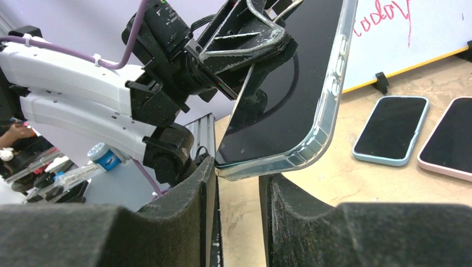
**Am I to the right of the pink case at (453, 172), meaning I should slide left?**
no

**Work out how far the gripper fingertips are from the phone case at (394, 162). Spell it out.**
twenty-eight centimetres

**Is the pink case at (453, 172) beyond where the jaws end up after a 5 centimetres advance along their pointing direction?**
yes

